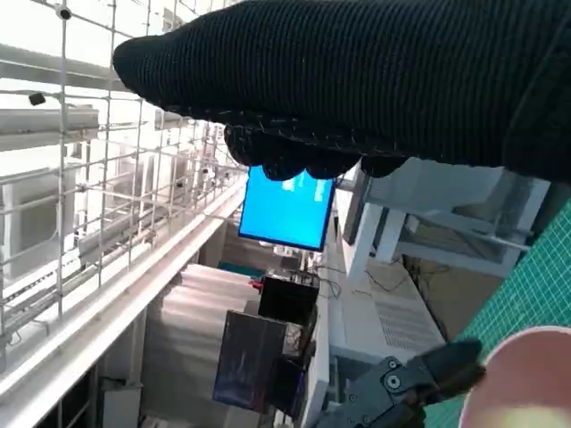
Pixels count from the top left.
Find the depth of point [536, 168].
Relative to the camera, point [536, 168] sits at a depth of 5.5cm.
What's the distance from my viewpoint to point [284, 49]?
The distance from the camera to point [284, 49] is 6.4cm.
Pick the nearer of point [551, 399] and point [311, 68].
Between point [551, 399] and point [311, 68], the one more in the foreground is point [311, 68].
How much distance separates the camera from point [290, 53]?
Point [290, 53] sits 6.4cm from the camera.
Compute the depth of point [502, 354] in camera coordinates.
The depth of point [502, 354] is 24.2cm.
